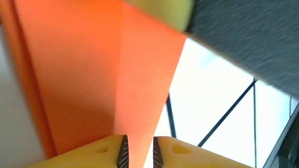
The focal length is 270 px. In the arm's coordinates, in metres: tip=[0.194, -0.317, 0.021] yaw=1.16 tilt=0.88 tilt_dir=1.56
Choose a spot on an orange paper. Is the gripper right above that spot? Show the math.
Orange paper: pixel (90, 55)
Going straight down, the gripper lands at: (119, 138)
Gap right in the image ≈ -0.013 m
Gap up in the image ≈ 0.033 m
Image right, in the arm's axes = (cos(yaw), sin(yaw)) = (cos(1.16), sin(1.16)) = (0.399, 0.917)
Image up, in the arm's axes = (-sin(yaw), cos(yaw)) = (-0.917, 0.399)
Move = gap right * image right + gap up * image up = -0.013 * (0.399, 0.917) + 0.033 * (-0.917, 0.399) = (-0.035, 0.001) m
Goal = tip + move = (0.194, -0.317) + (-0.035, 0.001) = (0.159, -0.316) m
Length of the move = sqrt((-0.035)^2 + 0.001^2) = 0.035 m
Lined up (within 0.02 m)? 0.035 >= 0.02, so no
